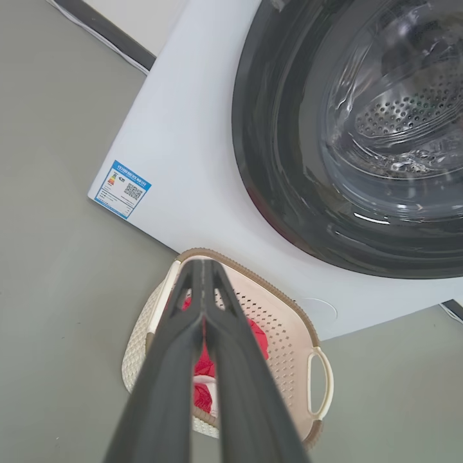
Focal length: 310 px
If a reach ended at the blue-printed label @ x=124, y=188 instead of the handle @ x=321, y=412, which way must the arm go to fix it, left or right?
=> right
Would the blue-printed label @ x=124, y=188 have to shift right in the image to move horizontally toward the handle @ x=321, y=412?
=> yes
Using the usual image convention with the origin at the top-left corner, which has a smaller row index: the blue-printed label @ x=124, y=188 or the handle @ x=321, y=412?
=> the blue-printed label
